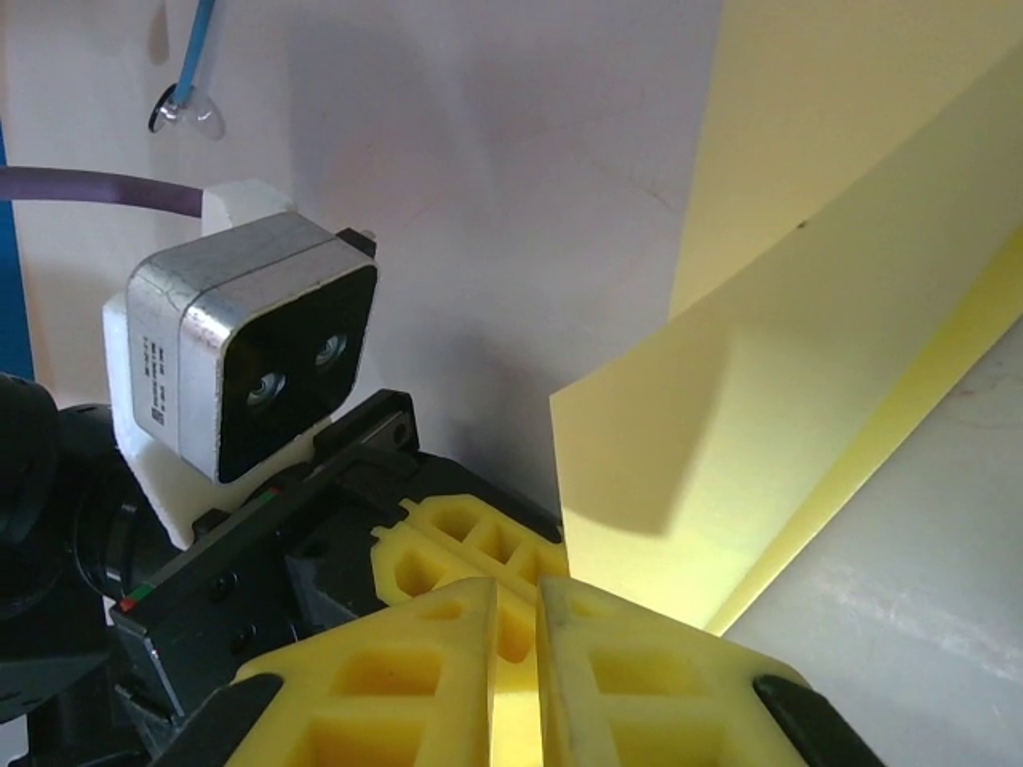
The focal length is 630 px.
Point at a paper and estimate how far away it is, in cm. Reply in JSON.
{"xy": [694, 443], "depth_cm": 13.0}
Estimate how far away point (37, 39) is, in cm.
53.2
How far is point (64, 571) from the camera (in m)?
0.180
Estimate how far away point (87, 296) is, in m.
0.582
